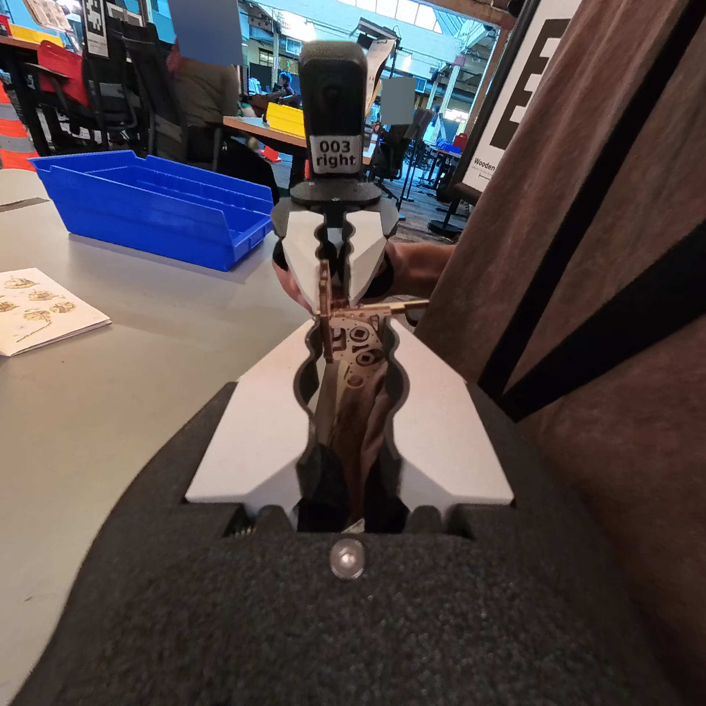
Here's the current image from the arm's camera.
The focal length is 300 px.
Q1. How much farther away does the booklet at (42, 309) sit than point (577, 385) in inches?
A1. The gap is 8.5 inches.

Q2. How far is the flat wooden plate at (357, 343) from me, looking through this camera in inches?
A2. I'd say 5.6 inches.

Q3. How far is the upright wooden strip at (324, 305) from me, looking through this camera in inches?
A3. I'd estimate 5.5 inches.

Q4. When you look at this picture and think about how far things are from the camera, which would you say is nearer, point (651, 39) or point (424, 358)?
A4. Should be point (424, 358).

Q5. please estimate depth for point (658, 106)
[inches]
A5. It's 4.5 inches away.

